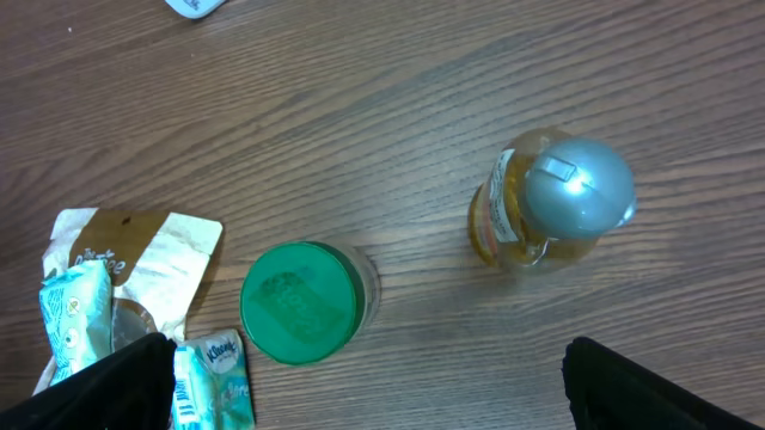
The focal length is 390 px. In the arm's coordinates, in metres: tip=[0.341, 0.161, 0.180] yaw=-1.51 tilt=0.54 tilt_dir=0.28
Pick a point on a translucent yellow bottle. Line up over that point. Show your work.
Translucent yellow bottle: at (554, 197)
Going straight down, the gripper lands at: (414, 286)
Offset right in the image ~ 0.049 m
Offset up in the image ~ 0.041 m
Image right, in the arm's axes = (cos(yaw), sin(yaw)) = (cos(-1.51), sin(-1.51)) = (0.061, -0.998)
Image up, in the arm's axes = (-sin(yaw), cos(yaw)) = (0.998, 0.061)
Move = offset right * image right + offset up * image up = 0.049 * (0.061, -0.998) + 0.041 * (0.998, 0.061) = (0.044, -0.046) m
New position = tip + move = (0.341, 0.161) + (0.044, -0.046) = (0.385, 0.115) m
Distance to move = sqrt(0.044**2 + (-0.046)**2) = 0.064 m
Lined up before moving (within 0.02 m)? 0.064 >= 0.02, so no
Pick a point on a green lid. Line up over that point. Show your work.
Green lid: at (301, 299)
Going straight down, the gripper lands at: (414, 286)
Offset right in the image ~ -0.055 m
Offset up in the image ~ 0.000 m
Image right, in the arm's axes = (cos(yaw), sin(yaw)) = (cos(-1.51), sin(-1.51)) = (0.061, -0.998)
Image up, in the arm's axes = (-sin(yaw), cos(yaw)) = (0.998, 0.061)
Move = offset right * image right + offset up * image up = -0.055 * (0.061, -0.998) + 0.000 * (0.998, 0.061) = (-0.003, 0.055) m
New position = tip + move = (0.341, 0.161) + (-0.003, 0.055) = (0.338, 0.216) m
Distance to move = sqrt((-0.003)**2 + 0.055**2) = 0.055 m
Lined up before moving (within 0.02 m)? 0.055 >= 0.02, so no
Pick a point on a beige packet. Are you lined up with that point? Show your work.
Beige packet: at (155, 245)
Going straight down, the gripper lands at: (414, 286)
Offset right in the image ~ -0.188 m
Offset up in the image ~ 0.028 m
Image right, in the arm's axes = (cos(yaw), sin(yaw)) = (cos(-1.51), sin(-1.51)) = (0.061, -0.998)
Image up, in the arm's axes = (-sin(yaw), cos(yaw)) = (0.998, 0.061)
Move = offset right * image right + offset up * image up = -0.188 * (0.061, -0.998) + 0.028 * (0.998, 0.061) = (0.016, 0.189) m
New position = tip + move = (0.341, 0.161) + (0.016, 0.189) = (0.357, 0.350) m
Distance to move = sqrt(0.016**2 + 0.189**2) = 0.190 m
Lined up (within 0.02 m)? 0.190 >= 0.02, so no
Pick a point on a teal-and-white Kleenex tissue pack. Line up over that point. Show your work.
Teal-and-white Kleenex tissue pack: at (210, 395)
Going straight down, the gripper lands at: (414, 286)
Offset right in the image ~ -0.129 m
Offset up in the image ~ -0.068 m
Image right, in the arm's axes = (cos(yaw), sin(yaw)) = (cos(-1.51), sin(-1.51)) = (0.061, -0.998)
Image up, in the arm's axes = (-sin(yaw), cos(yaw)) = (0.998, 0.061)
Move = offset right * image right + offset up * image up = -0.129 * (0.061, -0.998) + (-0.068) * (0.998, 0.061) = (-0.076, 0.125) m
New position = tip + move = (0.341, 0.161) + (-0.076, 0.125) = (0.265, 0.286) m
Distance to move = sqrt((-0.076)**2 + 0.125**2) = 0.146 m
Lined up before moving (within 0.02 m)? 0.146 >= 0.02, so no
